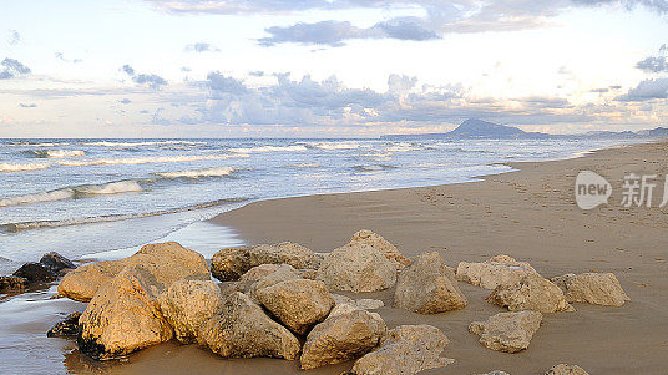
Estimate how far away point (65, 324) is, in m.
4.809
